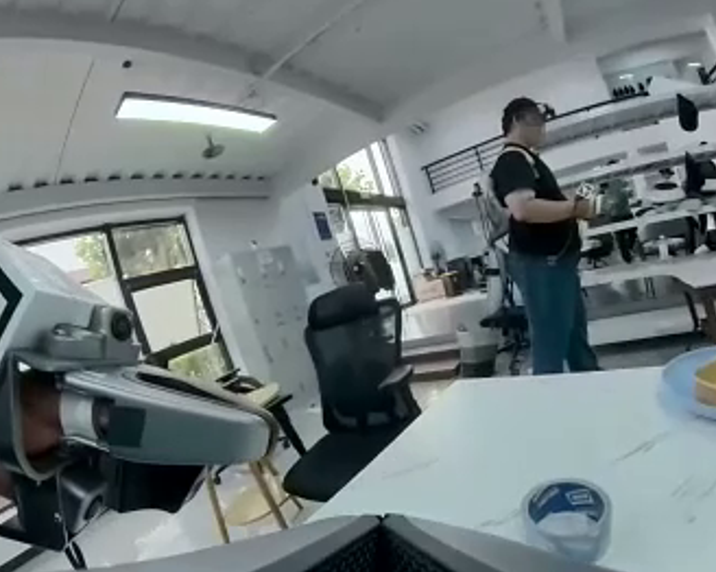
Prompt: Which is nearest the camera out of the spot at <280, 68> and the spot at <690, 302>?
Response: spot at <690, 302>

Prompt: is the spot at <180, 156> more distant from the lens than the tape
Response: Yes

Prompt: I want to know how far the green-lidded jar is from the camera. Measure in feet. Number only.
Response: Not in this picture

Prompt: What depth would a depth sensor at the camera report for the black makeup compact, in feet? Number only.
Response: Not visible

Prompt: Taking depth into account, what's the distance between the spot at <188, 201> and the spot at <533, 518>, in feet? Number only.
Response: 14.1

